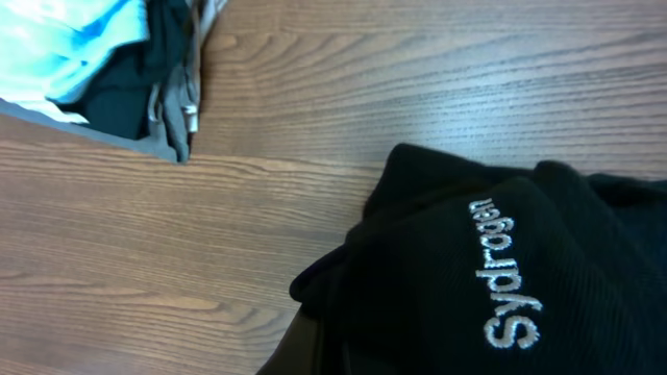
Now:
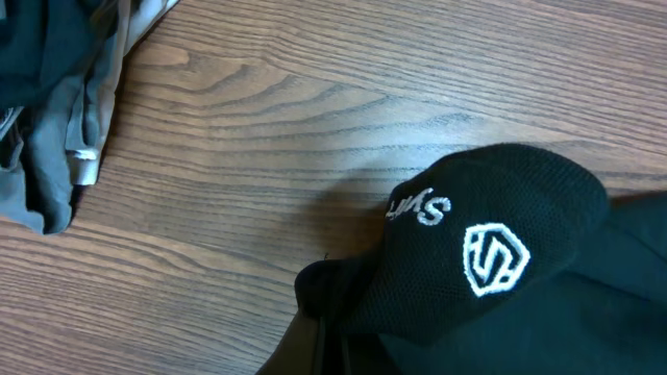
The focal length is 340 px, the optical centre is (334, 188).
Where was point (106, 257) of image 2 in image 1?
[212, 174]
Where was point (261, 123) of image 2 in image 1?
[287, 72]
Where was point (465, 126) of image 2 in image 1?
[423, 43]
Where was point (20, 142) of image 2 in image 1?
[160, 105]
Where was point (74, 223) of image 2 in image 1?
[190, 156]
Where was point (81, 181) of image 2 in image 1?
[190, 129]
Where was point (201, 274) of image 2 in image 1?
[267, 175]
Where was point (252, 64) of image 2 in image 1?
[275, 34]
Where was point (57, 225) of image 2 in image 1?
[183, 158]
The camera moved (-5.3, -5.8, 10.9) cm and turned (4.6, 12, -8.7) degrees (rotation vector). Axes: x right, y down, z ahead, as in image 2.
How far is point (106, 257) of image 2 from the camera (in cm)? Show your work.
In image 1: (212, 174)
Lens distortion: small
Without the rotation = (212, 174) rotated by (-4.6, -12, 8.7) degrees = (126, 175)
Disparity in y = 175 - 257 = -82 px
Pixels from centre = 175 - 188 = -13 px
Depth = (focal length * move down - pixels from centre * move ahead) / disparity = (340 * (-5.8) - (-13) * 10.9) / (-82) = (-1972 - (-141.7)) / (-82) = -1830.3 / (-82) = 22.3 cm
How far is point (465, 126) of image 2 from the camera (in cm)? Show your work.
In image 1: (423, 43)
Lens distortion: small
Without the rotation = (423, 43) rotated by (-4.6, -12, 8.7) degrees = (366, 88)
Disparity in x = 366 - 465 = -99 px
Pixels from centre = 366 - 334 = 32 px
Depth = (focal length * move right - pixels from centre * move ahead) / disparity = (340 * (-5.3) - 32 * 10.9) / (-99) = (-1802 - 348.8) / (-99) = -2150.8 / (-99) = 21.7 cm
